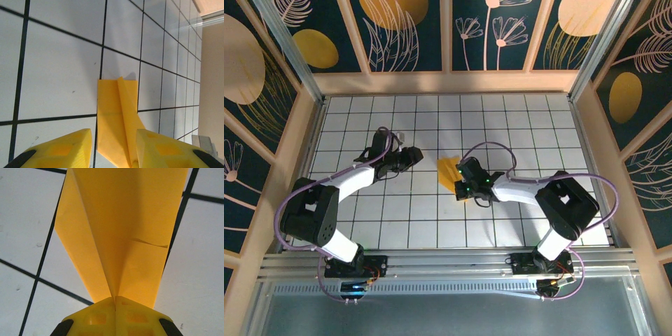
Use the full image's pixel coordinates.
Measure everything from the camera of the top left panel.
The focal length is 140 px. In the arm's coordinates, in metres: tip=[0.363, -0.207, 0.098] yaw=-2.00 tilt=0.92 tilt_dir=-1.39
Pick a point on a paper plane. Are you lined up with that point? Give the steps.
Paper plane: at (117, 116)
Spot straight below the gripper: (55, 116)
Gap right in the picture ≈ 0.102 m
Gap up in the picture ≈ -0.015 m
Picture right, in the arm's axes = (cos(yaw), sin(yaw)) = (cos(-2.00), sin(-2.00)) = (-0.416, -0.909)
Picture up, in the arm's axes = (-sin(yaw), cos(yaw)) = (0.909, -0.416)
Move = gap right * picture right + gap up * picture up = 0.102 * (-0.416, -0.909) + (-0.015) * (0.909, -0.416) = (-0.056, -0.086) m
Target = tip + move = (0.363, -0.207) + (-0.056, -0.086) = (0.307, -0.293) m
Distance to move = sqrt((-0.056)^2 + (-0.086)^2) = 0.103 m
Lined up (within 0.02 m)? 0.103 >= 0.02, so no
